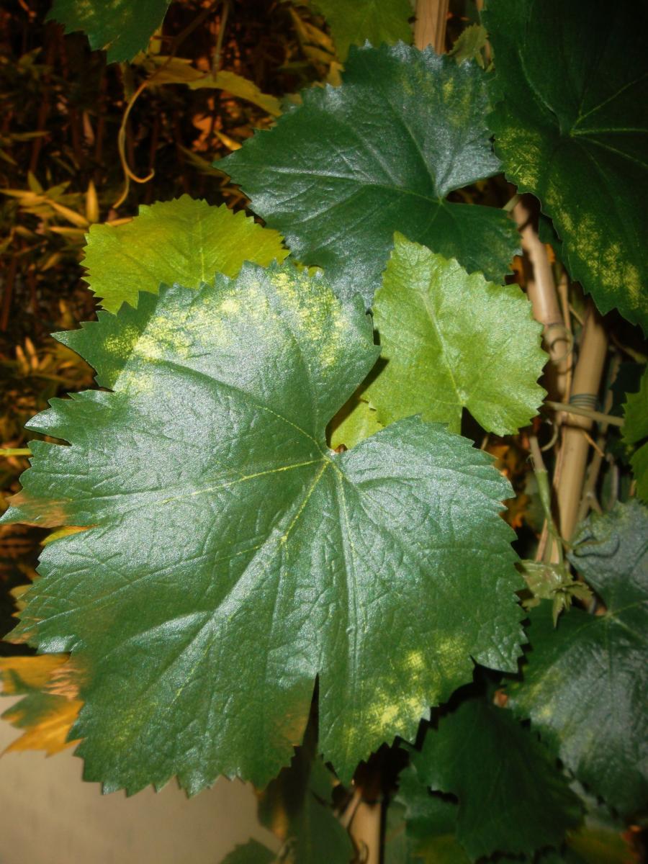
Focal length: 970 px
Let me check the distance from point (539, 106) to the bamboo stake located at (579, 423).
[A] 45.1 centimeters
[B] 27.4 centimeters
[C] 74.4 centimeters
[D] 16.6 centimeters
D
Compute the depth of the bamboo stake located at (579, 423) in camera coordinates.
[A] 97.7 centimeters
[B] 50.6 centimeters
B
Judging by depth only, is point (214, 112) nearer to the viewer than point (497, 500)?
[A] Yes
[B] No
B
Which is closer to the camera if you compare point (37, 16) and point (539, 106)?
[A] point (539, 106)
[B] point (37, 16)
A
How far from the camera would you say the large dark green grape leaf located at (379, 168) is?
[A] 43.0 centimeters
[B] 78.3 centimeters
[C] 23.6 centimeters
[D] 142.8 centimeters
A
